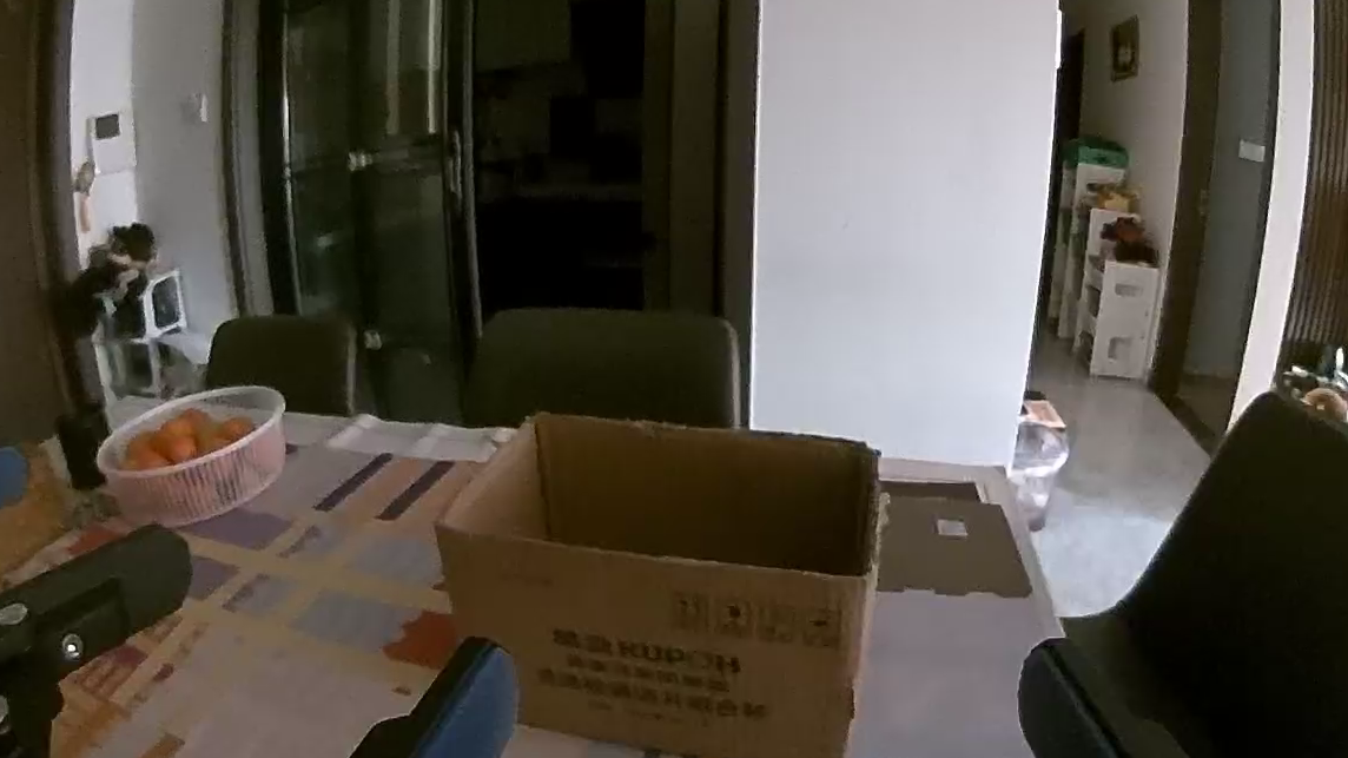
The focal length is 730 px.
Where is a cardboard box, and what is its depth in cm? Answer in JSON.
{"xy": [675, 587], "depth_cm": 34.5}
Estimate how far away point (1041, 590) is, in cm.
57.6
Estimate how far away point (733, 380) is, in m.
0.932
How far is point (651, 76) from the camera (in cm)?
156.8
